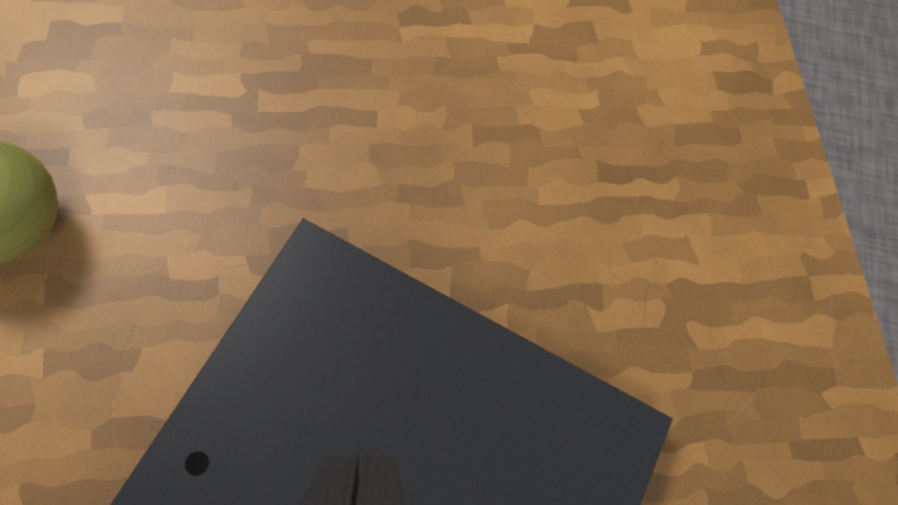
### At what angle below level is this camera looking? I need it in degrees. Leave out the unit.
68

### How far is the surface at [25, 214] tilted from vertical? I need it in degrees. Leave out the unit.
25

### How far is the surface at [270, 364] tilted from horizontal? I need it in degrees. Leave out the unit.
0

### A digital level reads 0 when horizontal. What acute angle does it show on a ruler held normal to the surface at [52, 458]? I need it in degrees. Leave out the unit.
90

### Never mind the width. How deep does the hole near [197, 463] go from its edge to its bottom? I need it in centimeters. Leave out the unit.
1.1

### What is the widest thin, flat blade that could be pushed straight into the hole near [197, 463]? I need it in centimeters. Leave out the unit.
0.7

